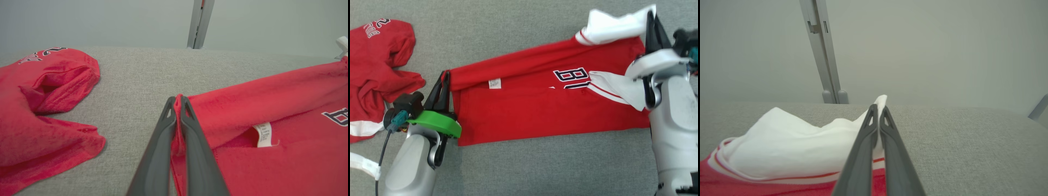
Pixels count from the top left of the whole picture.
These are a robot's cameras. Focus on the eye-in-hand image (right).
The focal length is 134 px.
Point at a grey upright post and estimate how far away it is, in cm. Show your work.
Position in the image: (822, 51)
Edge pixels: (813, 54), (833, 49)
Apparent size = √((833 - 813)² + (54 - 49)²) = 21 px
Real size ≈ 7.9 cm
Distance from the camera = focal length × real size / apparent size = 134 × 7.9 / 21 = 50.4 cm
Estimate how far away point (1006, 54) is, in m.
0.475
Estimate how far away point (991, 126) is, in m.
0.232
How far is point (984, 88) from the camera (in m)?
0.555
